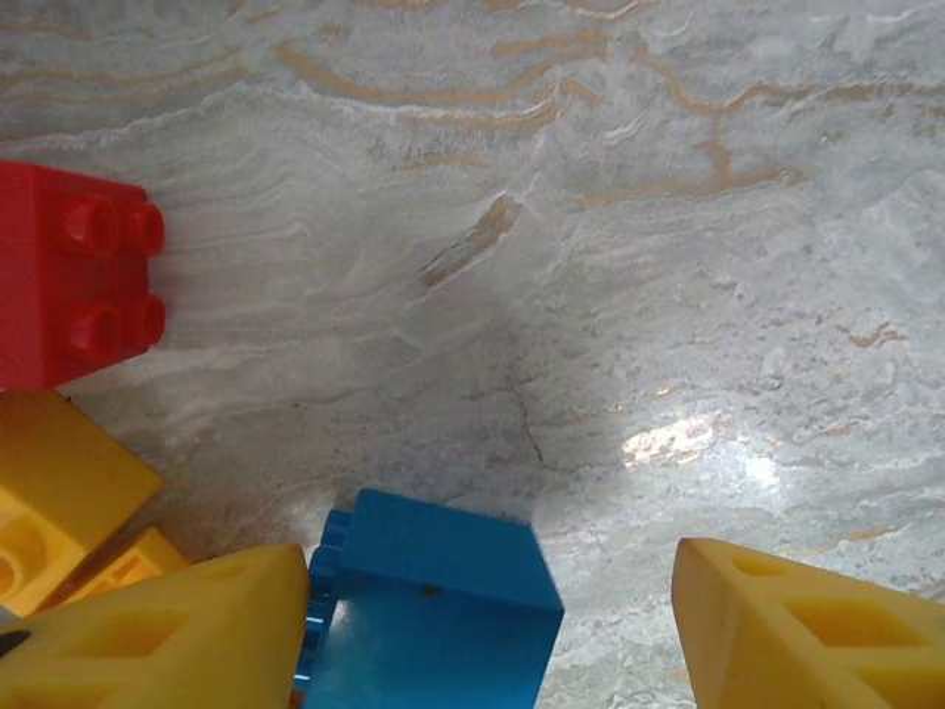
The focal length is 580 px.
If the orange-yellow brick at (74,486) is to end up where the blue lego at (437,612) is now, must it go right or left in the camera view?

right

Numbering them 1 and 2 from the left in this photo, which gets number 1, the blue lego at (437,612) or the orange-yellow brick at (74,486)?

the orange-yellow brick

